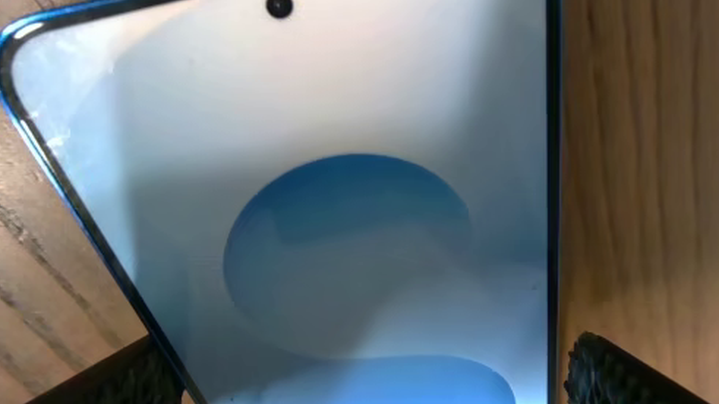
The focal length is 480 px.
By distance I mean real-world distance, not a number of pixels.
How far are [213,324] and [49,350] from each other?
35 mm

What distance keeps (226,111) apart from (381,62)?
0.022 meters

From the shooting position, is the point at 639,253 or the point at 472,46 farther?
the point at 639,253

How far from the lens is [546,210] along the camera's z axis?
0.081 meters

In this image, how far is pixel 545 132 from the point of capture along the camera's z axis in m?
0.074

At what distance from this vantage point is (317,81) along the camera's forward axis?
0.214ft

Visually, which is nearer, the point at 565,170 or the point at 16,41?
the point at 16,41

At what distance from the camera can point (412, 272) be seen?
8.2cm

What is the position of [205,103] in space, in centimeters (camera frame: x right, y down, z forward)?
(-2.1, -1.4, 6.6)

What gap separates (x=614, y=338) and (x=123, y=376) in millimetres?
108

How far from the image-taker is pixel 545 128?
73mm

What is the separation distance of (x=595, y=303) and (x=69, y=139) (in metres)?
0.108

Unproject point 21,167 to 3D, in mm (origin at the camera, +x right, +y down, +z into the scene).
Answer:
(-52, -5, 74)

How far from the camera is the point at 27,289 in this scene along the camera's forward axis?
3.34 inches

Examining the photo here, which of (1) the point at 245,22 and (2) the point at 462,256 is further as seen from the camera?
(2) the point at 462,256

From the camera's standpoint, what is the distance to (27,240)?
0.263 feet

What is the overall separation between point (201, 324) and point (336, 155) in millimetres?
40

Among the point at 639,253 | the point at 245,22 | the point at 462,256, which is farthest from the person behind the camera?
the point at 639,253

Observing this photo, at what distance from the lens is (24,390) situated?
9.7 centimetres

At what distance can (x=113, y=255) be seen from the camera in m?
0.078

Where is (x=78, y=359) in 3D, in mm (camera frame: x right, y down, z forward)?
(-55, 31, 95)

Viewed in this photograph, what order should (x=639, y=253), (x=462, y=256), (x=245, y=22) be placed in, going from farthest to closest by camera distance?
(x=639, y=253) > (x=462, y=256) > (x=245, y=22)

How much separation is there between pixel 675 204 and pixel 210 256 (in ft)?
0.301
